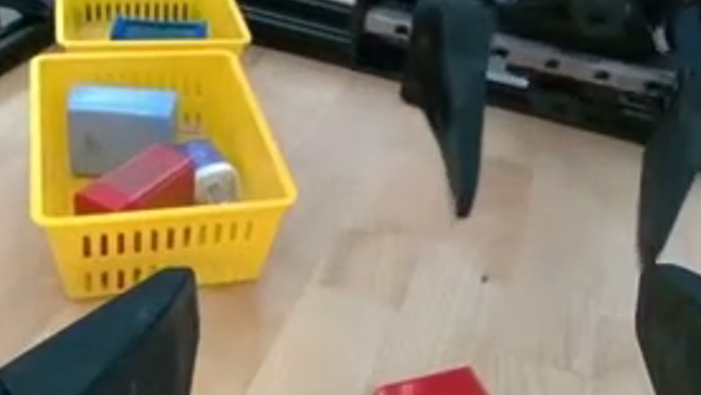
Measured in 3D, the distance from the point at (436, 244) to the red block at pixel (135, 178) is 6.4 inches.
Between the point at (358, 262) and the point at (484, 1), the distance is 6.6 inches.
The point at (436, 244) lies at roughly 17.6 inches from the camera.
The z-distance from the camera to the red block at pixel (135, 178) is 15.1 inches.
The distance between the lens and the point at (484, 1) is 12.1 inches.
